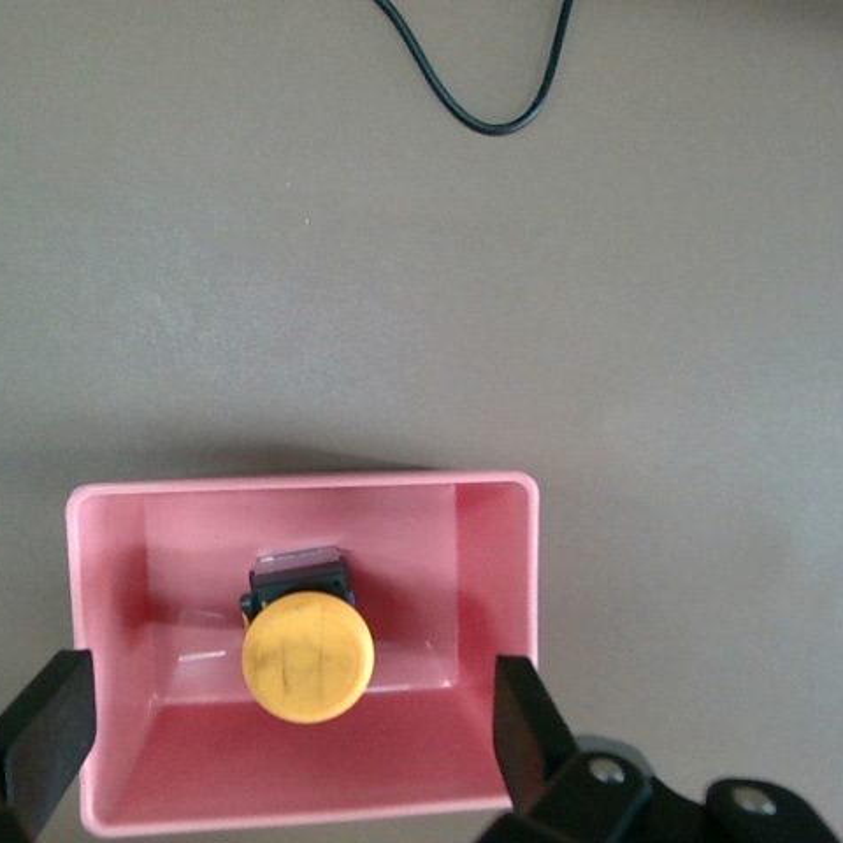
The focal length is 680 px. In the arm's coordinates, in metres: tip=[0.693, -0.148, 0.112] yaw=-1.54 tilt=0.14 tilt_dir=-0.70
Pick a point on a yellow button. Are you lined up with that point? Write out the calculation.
Yellow button: at (306, 659)
Going straight down, the gripper lands at: (296, 626)
Gap right in the picture ≈ 0.003 m
Gap up in the picture ≈ -0.009 m
Picture right, in the arm's axes = (cos(yaw), sin(yaw)) = (cos(-1.54), sin(-1.54)) = (0.031, -1.000)
Picture up, in the arm's axes = (-sin(yaw), cos(yaw)) = (1.000, 0.031)
Move = gap right × picture right + gap up × picture up = 0.003 × (0.031, -1.000) + (-0.009) × (1.000, 0.031) = (-0.009, -0.003) m
New position = tip + move = (0.693, -0.148) + (-0.009, -0.003) = (0.684, -0.151) m
Length of the move = √((-0.009)² + (-0.003)²) = 0.009 m
Lined up (within 0.02 m)? 0.009 < 0.02, so yes
